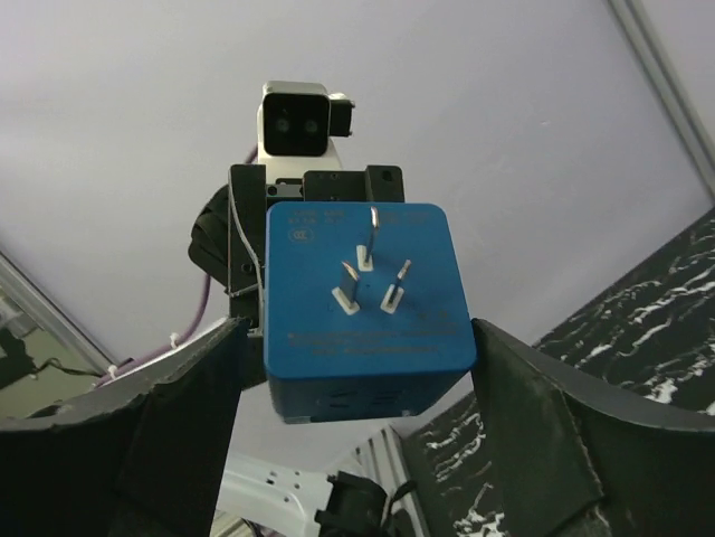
[request] Of the point at (163, 220) and the point at (523, 469), is the latter farther from the camera?
Options: Yes | No
[reply] No
[request] how far away is the point at (234, 458) from the camera in this shot
Options: 13 inches | 19 inches
[reply] 19 inches
[request] How distant is the point at (234, 458) from the point at (542, 272)?
Options: 23 inches | 11 inches | 5 inches
[reply] 23 inches
[request] Pick the farther one: the point at (542, 272) or the point at (628, 500).
Options: the point at (628, 500) | the point at (542, 272)
[reply] the point at (542, 272)
[request] how far is the point at (272, 470) from the point at (628, 500) in real life
Options: 7 inches | 11 inches | 19 inches | 32 inches
[reply] 19 inches
[request] Camera-to-point at (329, 490) range?
Options: 19 inches | 13 inches | 9 inches | 6 inches
[reply] 19 inches
